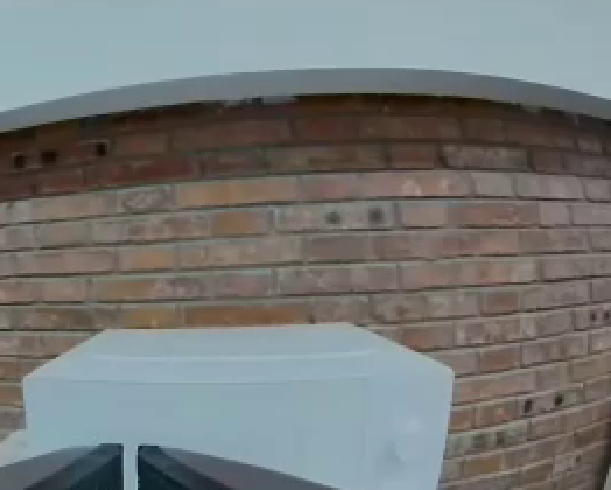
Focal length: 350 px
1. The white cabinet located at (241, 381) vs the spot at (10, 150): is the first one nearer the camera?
Yes.
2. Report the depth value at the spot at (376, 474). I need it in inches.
14.0 inches.
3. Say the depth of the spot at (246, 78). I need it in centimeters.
57.9 centimeters.
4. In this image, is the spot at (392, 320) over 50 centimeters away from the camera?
Yes.
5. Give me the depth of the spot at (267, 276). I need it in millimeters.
688 millimeters.
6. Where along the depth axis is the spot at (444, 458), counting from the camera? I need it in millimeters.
752 millimeters.
